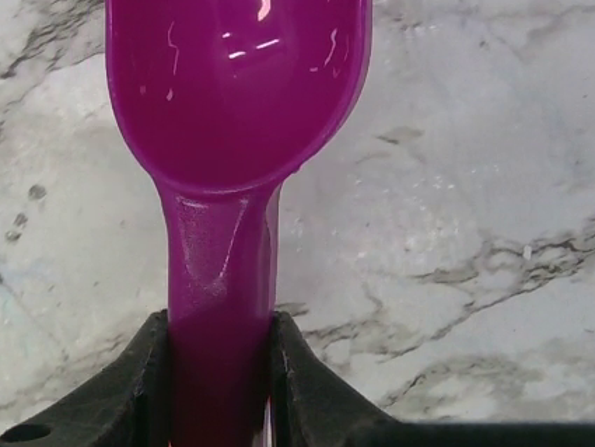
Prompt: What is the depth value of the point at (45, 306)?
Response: 0.192 m.

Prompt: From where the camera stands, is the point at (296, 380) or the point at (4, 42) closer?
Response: The nearer one is the point at (296, 380).

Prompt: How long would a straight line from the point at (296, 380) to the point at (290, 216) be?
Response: ~0.096 m

